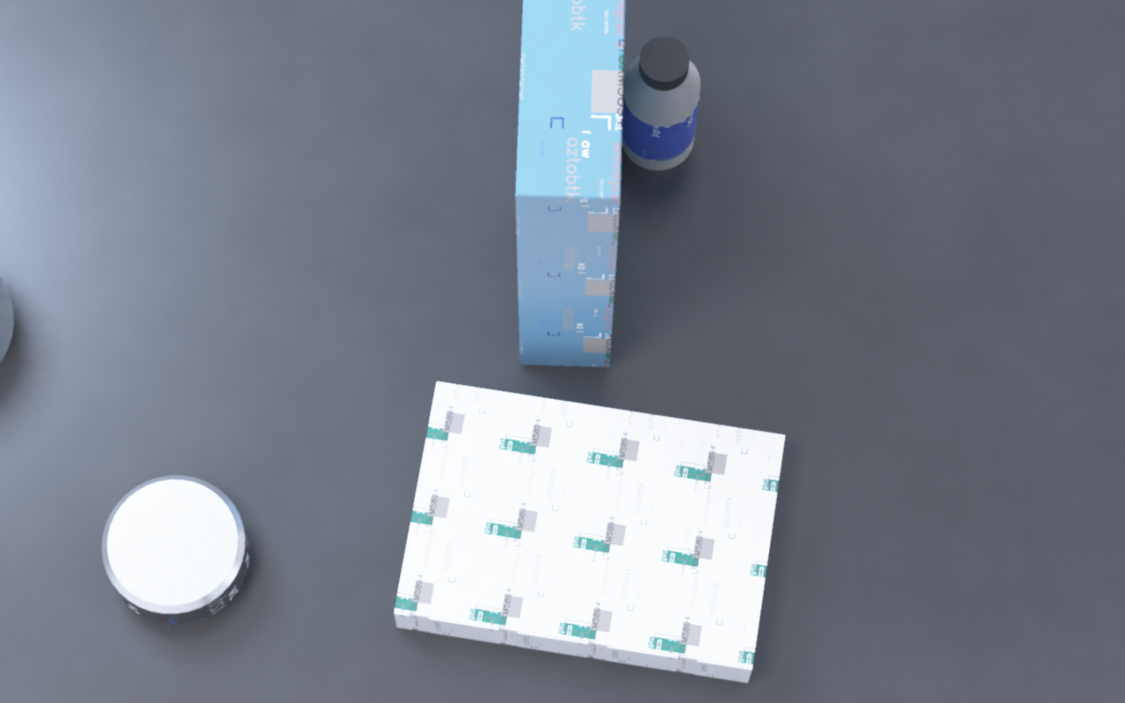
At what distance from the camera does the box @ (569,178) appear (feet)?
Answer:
4.9 feet.
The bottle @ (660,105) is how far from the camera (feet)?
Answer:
5.6 feet.
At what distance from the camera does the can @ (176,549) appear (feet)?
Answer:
5.5 feet.
